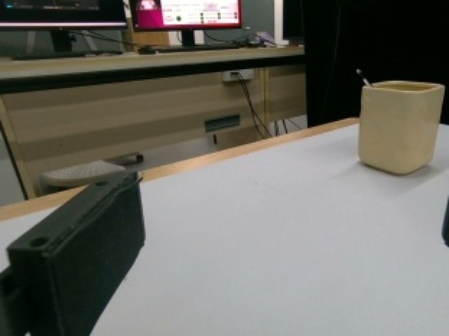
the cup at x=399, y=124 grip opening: 9.8 cm
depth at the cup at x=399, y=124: 38.0 cm
